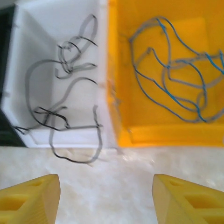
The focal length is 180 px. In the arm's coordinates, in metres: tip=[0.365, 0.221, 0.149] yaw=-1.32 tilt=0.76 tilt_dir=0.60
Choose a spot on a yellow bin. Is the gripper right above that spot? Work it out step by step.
Yellow bin: pixel (179, 133)
Spot straight below the gripper: (141, 170)
Error right in the picture ~ 0.045 m
Error up in the picture ~ 0.037 m
Picture right, in the arm's axes = (cos(yaw), sin(yaw)) = (cos(-1.32), sin(-1.32)) = (0.248, -0.969)
Picture up, in the arm's axes = (-sin(yaw), cos(yaw)) = (0.969, 0.248)
Move = error right * picture right + error up * picture up = 0.045 * (0.248, -0.969) + 0.037 * (0.969, 0.248) = (0.047, -0.034) m
Goal = tip + move = (0.365, 0.221) + (0.047, -0.034) = (0.412, 0.187) m
Length of the move = sqrt(0.047**2 + (-0.034)**2) = 0.058 m
Lined up (within 0.02 m)? 0.058 >= 0.02, so no
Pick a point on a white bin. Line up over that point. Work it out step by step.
White bin: pixel (39, 37)
Spot straight below the gripper: (141, 170)
Error right in the picture ~ -0.124 m
Error up in the picture ~ 0.180 m
Picture right, in the arm's axes = (cos(yaw), sin(yaw)) = (cos(-1.32), sin(-1.32)) = (0.248, -0.969)
Picture up, in the arm's axes = (-sin(yaw), cos(yaw)) = (0.969, 0.248)
Move = error right * picture right + error up * picture up = -0.124 * (0.248, -0.969) + 0.180 * (0.969, 0.248) = (0.144, 0.165) m
Goal = tip + move = (0.365, 0.221) + (0.144, 0.165) = (0.509, 0.386) m
Length of the move = sqrt(0.144**2 + 0.165**2) = 0.219 m
Lined up before moving (within 0.02 m)? 0.219 >= 0.02, so no
